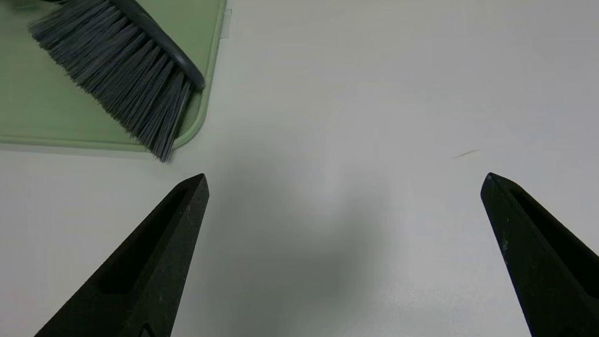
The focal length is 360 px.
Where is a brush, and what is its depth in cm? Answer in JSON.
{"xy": [103, 39], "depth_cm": 24.5}
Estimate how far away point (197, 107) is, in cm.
27.7
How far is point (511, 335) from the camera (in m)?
0.232
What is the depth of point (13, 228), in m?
0.259
